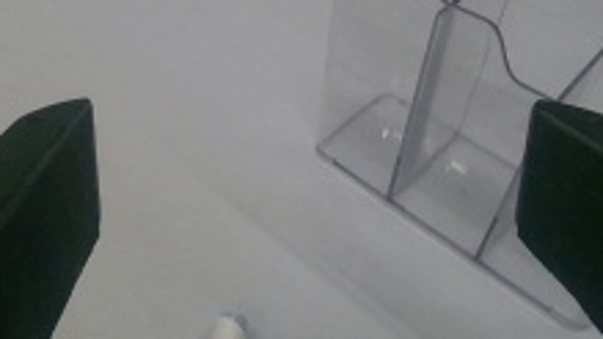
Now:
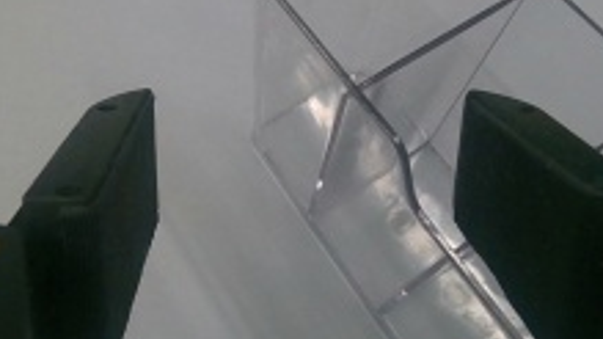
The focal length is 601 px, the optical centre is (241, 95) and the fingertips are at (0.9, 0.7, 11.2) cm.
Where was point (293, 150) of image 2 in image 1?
[364, 149]
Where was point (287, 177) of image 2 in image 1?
[360, 173]
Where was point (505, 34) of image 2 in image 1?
out of view
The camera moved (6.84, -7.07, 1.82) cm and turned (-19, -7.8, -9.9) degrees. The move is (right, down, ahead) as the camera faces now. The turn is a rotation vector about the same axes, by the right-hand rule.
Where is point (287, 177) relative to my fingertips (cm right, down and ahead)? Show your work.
Match in image 1: (360, 173)
Lens distortion: small
With the camera's turn undone = (360, 173) rotated by (19, 7.8, 9.9) degrees = (451, -1)
Parallax in y = -1 - 177 = -178 px
Pixels from centre = -1 - 95 = -96 px
Depth = (focal length * move down - pixels from centre * move ahead) / parallax = (601 * (-7.07) - (-96) * 1.82) / (-178) = (-4249.07 - (-174.72)) / (-178) = -4074.35 / (-178) = 22.9 cm
Right of the camera = (x - centre x) * depth / focal length = (287 - 241) * 22.9 / 601 = 1.8 cm
Down from the camera = (y - centre y) * depth / focal length = (177 - 95) * 22.9 / 601 = 3.1 cm
From the fingertips = (right, down, depth) - fingertips = (1.8, 3.1, 22.9) - (0.9, 0.7, 11.2) = (0.9, 2.4, 11.7) cm
Between the fingers? no
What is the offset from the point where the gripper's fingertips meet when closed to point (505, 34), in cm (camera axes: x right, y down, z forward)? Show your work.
Match in image 1: out of view, so can't triangulate
Depth by eye ≈ 17.6 cm
Right of the camera = (x - centre x) * depth / focal length = (505 - 241) * 17.6 / 601 = 7.7 cm
Down from the camera = (y - centre y) * depth / focal length = (34 - 95) * 17.6 / 601 = -1.8 cm
From the fingertips = (right, down, depth) - fingertips = (7.7, -1.8, 17.6) - (0.9, 0.7, 11.2) = (6.8, -2.5, 6.4) cm
Between the fingers? no
